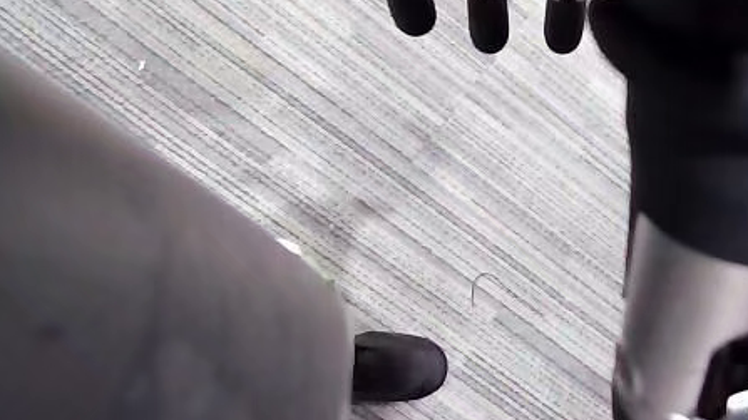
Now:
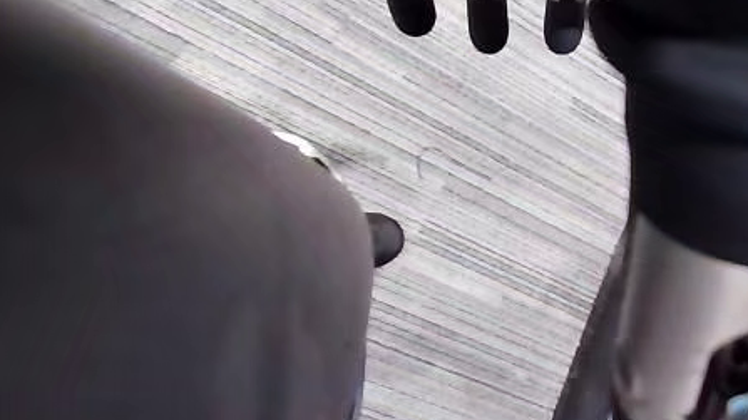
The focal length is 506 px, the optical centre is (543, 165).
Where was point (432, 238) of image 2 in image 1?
[475, 373]
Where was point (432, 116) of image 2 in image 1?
[494, 242]
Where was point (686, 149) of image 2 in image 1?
on the gripper
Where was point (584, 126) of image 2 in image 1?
hidden
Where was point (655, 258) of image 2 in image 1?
on the gripper
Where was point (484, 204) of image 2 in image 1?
[533, 343]
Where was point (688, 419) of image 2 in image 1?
on the gripper
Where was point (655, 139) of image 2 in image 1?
on the gripper
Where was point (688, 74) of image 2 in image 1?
on the gripper
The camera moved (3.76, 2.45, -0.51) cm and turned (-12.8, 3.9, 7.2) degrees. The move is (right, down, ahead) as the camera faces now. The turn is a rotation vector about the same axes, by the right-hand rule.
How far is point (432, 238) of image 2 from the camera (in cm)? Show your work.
Match in image 1: (475, 373)
Lens distortion: small
Corrected for the turn = (475, 373) rotated by (12.8, -3.9, -7.2) degrees = (463, 260)
Parallax in x = 463 - 432 = 31 px
Pixels from centre = 463 - 543 = -80 px
Depth = (focal length * move right - pixels from centre * move ahead) / parallax = (506 * 3.76 - (-80) * (-0.51)) / 31 = (1902.56 - 40.8) / 31 = 1861.76 / 31 = 60.1 cm
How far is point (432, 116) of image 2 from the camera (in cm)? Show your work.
Match in image 1: (494, 242)
Lens distortion: small
Corrected for the turn = (494, 242) rotated by (12.8, -3.9, -7.2) degrees = (463, 136)
Parallax in x = 463 - 432 = 31 px
Pixels from centre = 463 - 543 = -80 px
Depth = (focal length * move right - pixels from centre * move ahead) / parallax = (506 * 3.76 - (-80) * (-0.51)) / 31 = (1902.56 - 40.8) / 31 = 1861.76 / 31 = 60.1 cm
